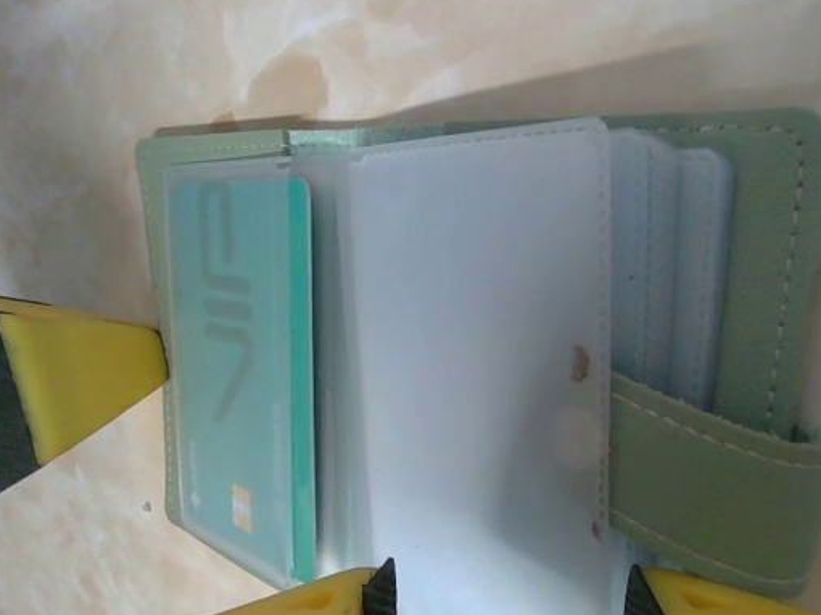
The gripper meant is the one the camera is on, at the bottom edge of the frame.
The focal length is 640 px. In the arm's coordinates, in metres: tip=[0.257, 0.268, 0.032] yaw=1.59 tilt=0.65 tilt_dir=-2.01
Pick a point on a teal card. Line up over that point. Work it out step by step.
Teal card: pixel (239, 231)
Spot straight below the gripper: (547, 568)
Gap right in the image ≈ -0.078 m
Gap up in the image ≈ 0.055 m
Image right, in the arm's axes = (cos(yaw), sin(yaw)) = (cos(1.59), sin(1.59)) = (-0.019, 1.000)
Image up, in the arm's axes = (-sin(yaw), cos(yaw)) = (-1.000, -0.019)
Move = gap right · image right + gap up · image up = -0.078 · (-0.019, 1.000) + 0.055 · (-1.000, -0.019) = (-0.054, -0.079) m
Goal = tip + move = (0.257, 0.268) + (-0.054, -0.079) = (0.203, 0.189) m
Distance to move = √((-0.054)² + (-0.079)²) = 0.096 m
Lined up before moving (within 0.02 m)? 0.096 ≥ 0.02, so no
